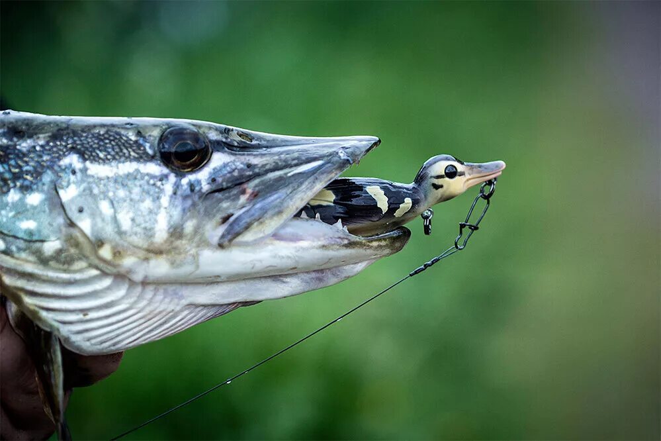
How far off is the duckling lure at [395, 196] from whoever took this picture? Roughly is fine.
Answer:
Approximately 36 cm.
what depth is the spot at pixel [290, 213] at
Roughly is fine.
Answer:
Approximately 34 cm.
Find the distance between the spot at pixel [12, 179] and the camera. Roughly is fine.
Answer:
Approximately 34 cm.
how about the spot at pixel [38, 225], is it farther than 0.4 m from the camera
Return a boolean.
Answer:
False
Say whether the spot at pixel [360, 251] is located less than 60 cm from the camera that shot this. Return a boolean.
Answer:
True
